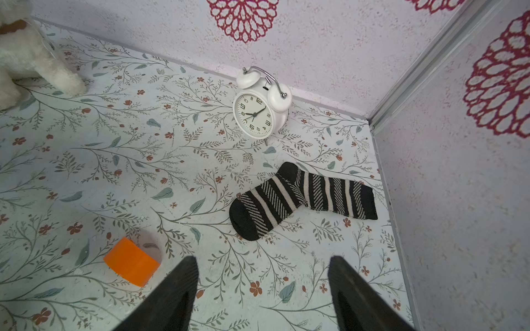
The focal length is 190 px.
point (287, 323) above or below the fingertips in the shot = below
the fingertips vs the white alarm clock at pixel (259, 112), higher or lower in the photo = lower
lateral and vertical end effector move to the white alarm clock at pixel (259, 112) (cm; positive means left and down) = 1, 0
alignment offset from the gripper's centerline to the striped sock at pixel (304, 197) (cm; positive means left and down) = -8, 14
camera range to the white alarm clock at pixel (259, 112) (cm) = 38
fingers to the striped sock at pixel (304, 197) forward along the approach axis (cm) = 24
